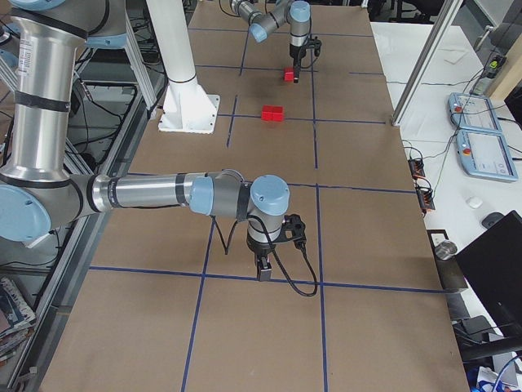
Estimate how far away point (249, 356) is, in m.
0.884
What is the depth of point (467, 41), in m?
2.091
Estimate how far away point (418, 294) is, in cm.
98.6
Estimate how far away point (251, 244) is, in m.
0.696
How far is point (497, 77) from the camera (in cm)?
165.7
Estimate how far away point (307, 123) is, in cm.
145.3
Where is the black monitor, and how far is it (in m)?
(493, 262), 0.855 m
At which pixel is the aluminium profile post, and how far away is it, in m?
(450, 12), 1.015 m
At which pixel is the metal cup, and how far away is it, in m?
(444, 250), 1.087 m
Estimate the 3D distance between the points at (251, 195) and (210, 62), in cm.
140.8
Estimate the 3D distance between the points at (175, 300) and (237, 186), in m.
0.577
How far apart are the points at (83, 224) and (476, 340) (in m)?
2.119
